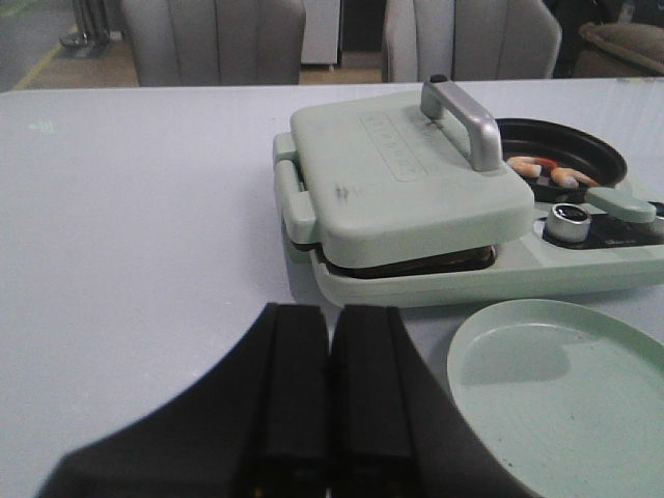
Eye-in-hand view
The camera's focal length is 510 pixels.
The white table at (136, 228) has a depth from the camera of 53.1 cm.
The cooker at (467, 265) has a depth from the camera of 39.9 cm.
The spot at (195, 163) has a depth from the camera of 65.7 cm.
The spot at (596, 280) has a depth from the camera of 42.8 cm.
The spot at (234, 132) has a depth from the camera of 73.9 cm.
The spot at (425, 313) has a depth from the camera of 43.9 cm.
